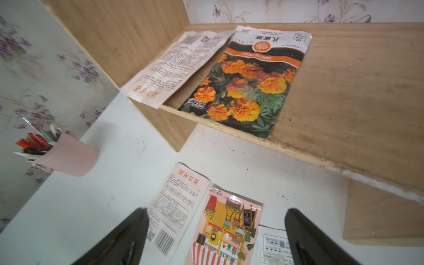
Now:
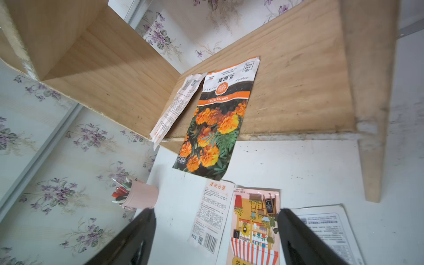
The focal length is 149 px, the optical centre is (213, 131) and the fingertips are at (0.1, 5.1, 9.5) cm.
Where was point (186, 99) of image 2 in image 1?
[198, 54]
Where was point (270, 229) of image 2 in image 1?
[244, 244]
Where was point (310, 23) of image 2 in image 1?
[419, 54]
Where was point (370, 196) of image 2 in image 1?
[349, 237]
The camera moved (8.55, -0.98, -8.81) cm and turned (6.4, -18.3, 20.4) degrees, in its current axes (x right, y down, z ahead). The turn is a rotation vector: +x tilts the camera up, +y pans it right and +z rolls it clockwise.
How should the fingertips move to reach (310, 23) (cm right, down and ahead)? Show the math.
In image 1: (419, 54)
Lens distortion: small
Corrected for the turn = (419, 54) rotated by (-6.4, 18.3, -20.4) degrees = (540, -88)
Disparity in x = 540 − 310 = 230 px
Pixels from centre = 540 − 213 = 327 px
Depth = (focal length × move right − pixels from centre × move ahead) / disparity = (149 × 8.55 − 327 × (-8.81)) / 230 = (1273.95 − (-2880.87)) / 230 = 4154.82 / 230 = 18.1 cm
Right of the camera ≈ 11.9 cm
Down from the camera ≈ -12.3 cm
Offset = (right, down, depth) − fingertips = (11.9, -12.3, 18.1) − (0.1, 5.1, 9.5) = (11.8, -17.4, 8.6) cm
Would the fingertips close on that exact spot? no
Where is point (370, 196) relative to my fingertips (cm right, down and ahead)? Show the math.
In image 1: (349, 237)
Lens distortion: small
Corrected for the turn = (349, 237) rotated by (-6.4, 18.3, -20.4) degrees = (573, 233)
Disparity in x = 573 − 370 = 203 px
Pixels from centre = 573 − 213 = 360 px
Depth = (focal length × move right − pixels from centre × move ahead) / disparity = (149 × 8.55 − 360 × (-8.81)) / 203 = (1273.95 − (-3171.6)) / 203 = 4445.55 / 203 = 21.9 cm
Right of the camera ≈ 23.2 cm
Down from the camera ≈ 9.0 cm
Offset = (right, down, depth) − fingertips = (23.2, 9.0, 21.9) − (0.1, 5.1, 9.5) = (23.1, 3.9, 12.4) cm
Would the fingertips close on that exact spot? no
